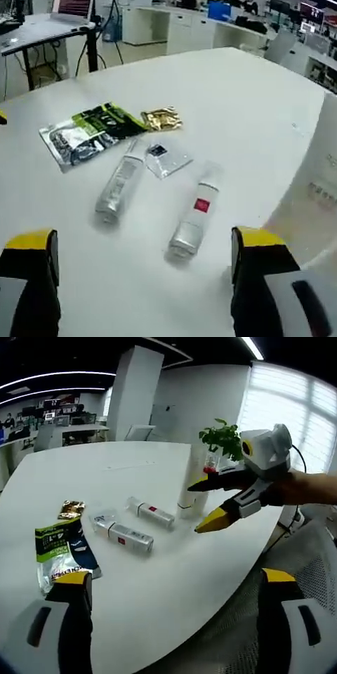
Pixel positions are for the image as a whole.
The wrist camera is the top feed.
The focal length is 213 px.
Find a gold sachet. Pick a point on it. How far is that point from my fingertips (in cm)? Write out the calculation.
Where the fingertips would meet: at (161, 225), depth ≈ 12.8 cm
Gold sachet: at (161, 119), depth ≈ 38.3 cm
Forward = object depth - fingertip depth = 38.3 - 12.8 = 25.5 cm
Right of the fingertips ≈ 1.9 cm
Down from the fingertips ≈ -8.9 cm
Total distance = sqrt(forward^2 + right^2 + down^2) = sqrt(25.5^2 + 1.9^2 + (-8.9)^2) = 27.1 cm
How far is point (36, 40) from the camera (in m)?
0.43
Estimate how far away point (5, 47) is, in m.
0.40
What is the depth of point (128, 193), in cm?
23.2
